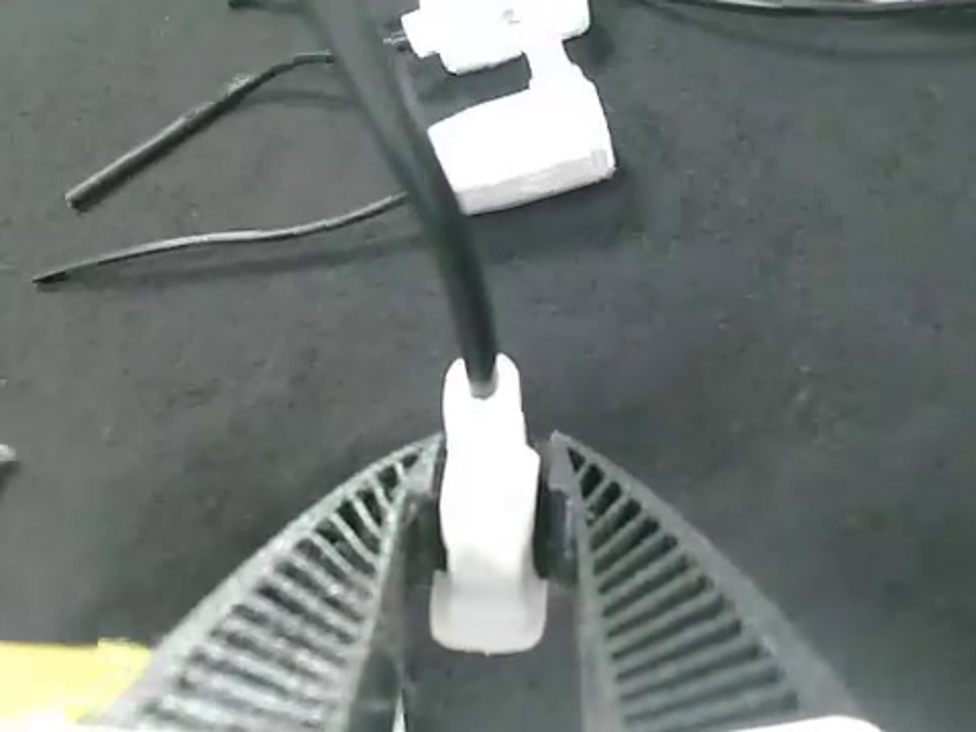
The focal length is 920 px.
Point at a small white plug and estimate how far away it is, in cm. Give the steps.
Location: (488, 592)
Edges: (441, 504), (534, 504)
Apparent size = 534 - 441 = 93 px
Actual size ≈ 1.2 cm
Distance = focal length * actual size / apparent size = 920 * 1.2 / 93 = 11.9 cm
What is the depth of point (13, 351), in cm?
28.1
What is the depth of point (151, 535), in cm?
24.9
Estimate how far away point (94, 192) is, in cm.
30.1
